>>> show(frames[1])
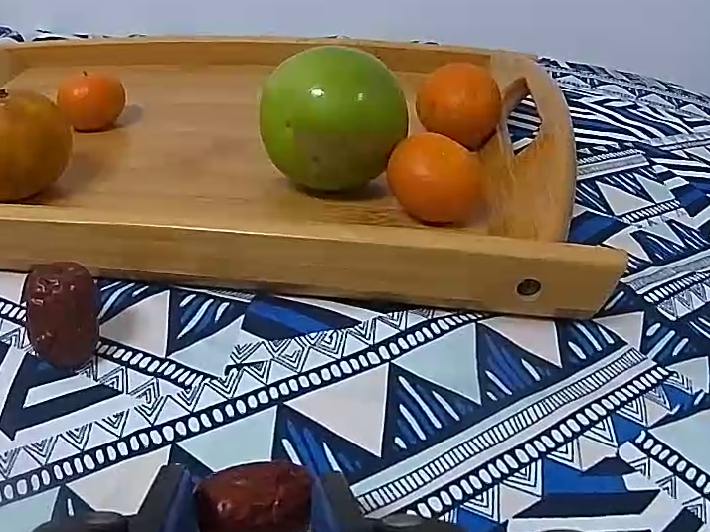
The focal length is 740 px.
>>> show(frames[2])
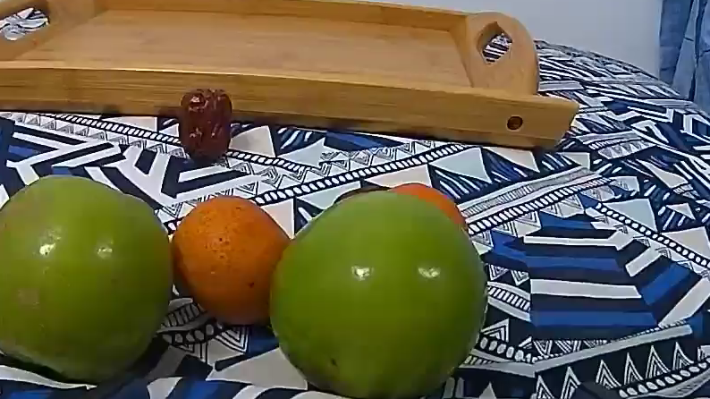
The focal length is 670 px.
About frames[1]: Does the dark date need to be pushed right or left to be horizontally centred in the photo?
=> right
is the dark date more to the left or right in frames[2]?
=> left
